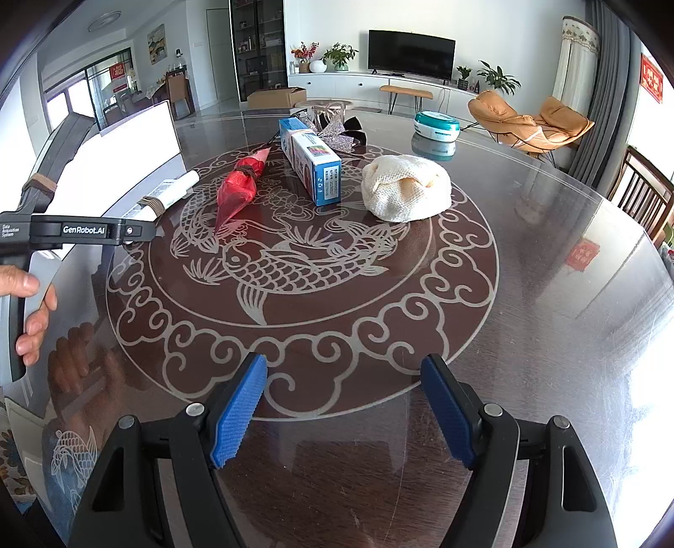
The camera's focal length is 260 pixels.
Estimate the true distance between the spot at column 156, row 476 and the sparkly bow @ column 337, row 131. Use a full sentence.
A straight line from the spot at column 156, row 476 to the sparkly bow @ column 337, row 131 would be 0.329 meters long.

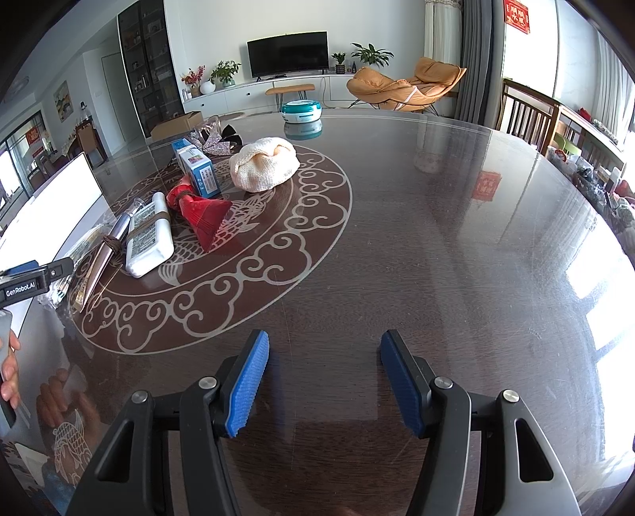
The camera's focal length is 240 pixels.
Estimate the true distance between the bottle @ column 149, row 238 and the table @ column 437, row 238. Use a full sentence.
A straight line from the bottle @ column 149, row 238 to the table @ column 437, row 238 would be 0.237 meters long.

